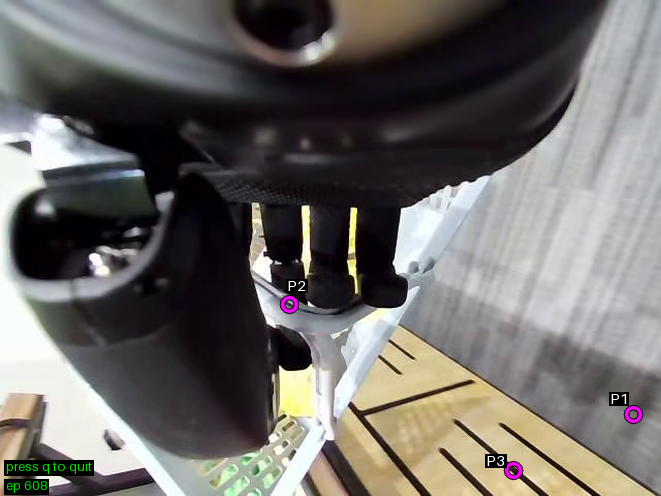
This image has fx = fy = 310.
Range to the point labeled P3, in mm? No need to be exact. approx. 481 millimetres
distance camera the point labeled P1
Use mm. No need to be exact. approx. 615 millimetres
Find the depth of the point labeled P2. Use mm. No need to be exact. approx. 125 millimetres
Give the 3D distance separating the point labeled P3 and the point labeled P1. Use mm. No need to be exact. approx. 354 millimetres
